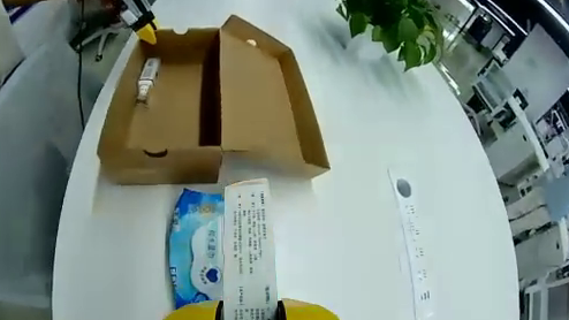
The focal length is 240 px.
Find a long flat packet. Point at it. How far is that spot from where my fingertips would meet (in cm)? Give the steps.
Where the fingertips would meet: pixel (271, 293), depth ≈ 12.8 cm
Long flat packet: pixel (251, 279), depth ≈ 11.5 cm
Ahead = object depth - fingertip depth = 11.5 - 12.8 = -1.3 cm
Right of the fingertips ≈ -1.1 cm
Down from the fingertips ≈ -1.3 cm
Total distance = √(ahead² + right² + down²) = √((-1.3)² + (-1.1)² + (-1.3)²) = 2.1 cm
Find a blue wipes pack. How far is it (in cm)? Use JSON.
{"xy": [195, 251], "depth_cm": 26.6}
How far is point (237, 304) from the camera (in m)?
0.108
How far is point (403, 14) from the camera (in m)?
0.375
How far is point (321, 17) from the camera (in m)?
0.683
